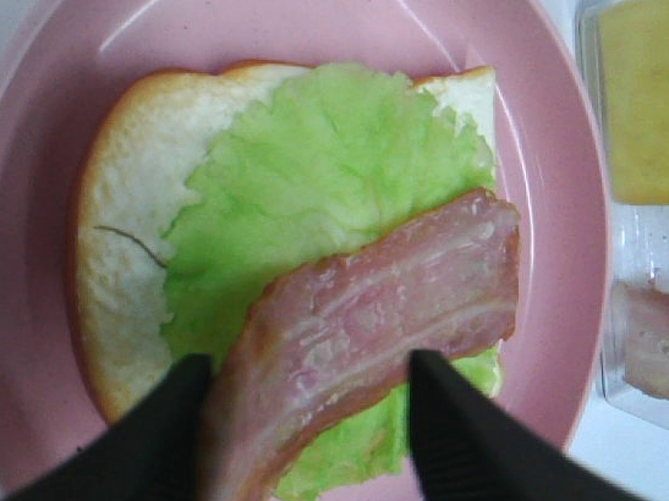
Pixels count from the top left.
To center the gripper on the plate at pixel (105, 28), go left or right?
left
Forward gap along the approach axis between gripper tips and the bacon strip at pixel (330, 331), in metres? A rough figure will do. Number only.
0.03
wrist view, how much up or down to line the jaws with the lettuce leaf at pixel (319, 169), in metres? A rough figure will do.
up: 0.03
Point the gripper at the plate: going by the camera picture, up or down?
up
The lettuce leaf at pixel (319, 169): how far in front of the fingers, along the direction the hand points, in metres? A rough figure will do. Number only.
0.05
